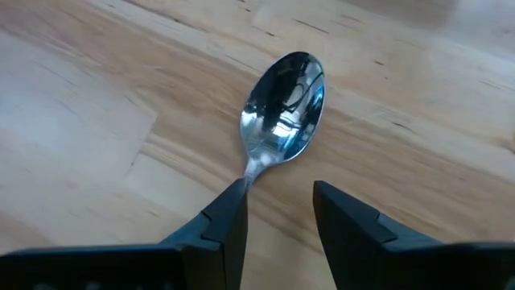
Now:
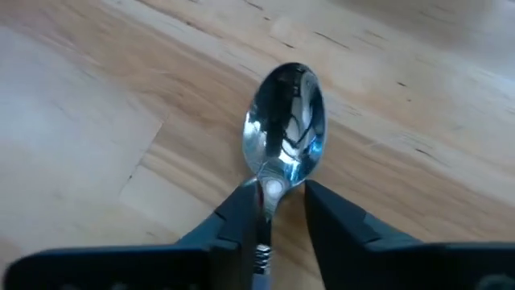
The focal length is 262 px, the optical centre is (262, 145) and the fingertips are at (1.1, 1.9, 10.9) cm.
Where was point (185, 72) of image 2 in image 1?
[176, 66]
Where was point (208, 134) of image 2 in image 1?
[200, 121]
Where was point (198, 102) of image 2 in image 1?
[188, 93]
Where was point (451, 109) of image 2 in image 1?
[427, 85]
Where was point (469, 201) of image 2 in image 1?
[446, 170]
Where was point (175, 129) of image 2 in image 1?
[170, 118]
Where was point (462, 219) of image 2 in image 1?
[440, 186]
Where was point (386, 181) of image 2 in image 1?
[367, 154]
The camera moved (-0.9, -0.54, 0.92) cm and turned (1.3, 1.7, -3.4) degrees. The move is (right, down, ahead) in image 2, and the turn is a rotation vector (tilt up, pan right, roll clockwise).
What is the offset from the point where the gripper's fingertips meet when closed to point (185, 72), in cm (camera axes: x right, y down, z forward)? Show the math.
Match in image 1: (176, 66)
Lens distortion: small
Corrected for the turn = (176, 66) rotated by (-1.3, -1.7, 3.4) degrees = (173, 66)
Disparity in x = 173 - 185 = -12 px
Pixels from centre = 173 - 262 = -89 px
Depth = (focal length * move right - pixels from centre * move ahead) / disparity = (262 * (-0.9) - (-89) * 0.92) / (-12) = (-235.8 - (-81.88)) / (-12) = -153.92 / (-12) = 12.8 cm
Right of the camera = (x - centre x) * depth / focal length = (185 - 262) * 12.8 / 262 = -3.8 cm
Down from the camera = (y - centre y) * depth / focal length = (72 - 145) * 12.8 / 262 = -3.6 cm
Offset = (right, down, depth) - fingertips = (-3.8, -3.6, 12.8) - (1.1, 1.9, 10.9) = (-4.9, -5.5, 1.9) cm
Is that point where the fingertips would close? no
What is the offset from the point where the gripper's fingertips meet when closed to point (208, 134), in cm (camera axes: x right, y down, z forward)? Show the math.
Match in image 1: (200, 121)
Lens distortion: small
Corrected for the turn = (200, 121) rotated by (-1.3, -1.7, 3.4) degrees = (193, 123)
Disparity in x = 193 - 208 = -15 px
Pixels from centre = 193 - 262 = -69 px
Depth = (focal length * move right - pixels from centre * move ahead) / disparity = (262 * (-0.9) - (-69) * 0.92) / (-15) = (-235.8 - (-63.48)) / (-15) = -172.32 / (-15) = 11.5 cm
Right of the camera = (x - centre x) * depth / focal length = (208 - 262) * 11.5 / 262 = -2.4 cm
Down from the camera = (y - centre y) * depth / focal length = (134 - 145) * 11.5 / 262 = -0.5 cm
Offset = (right, down, depth) - fingertips = (-2.4, -0.5, 11.5) - (1.1, 1.9, 10.9) = (-3.5, -2.4, 0.6) cm
Is that point where the fingertips would close? no
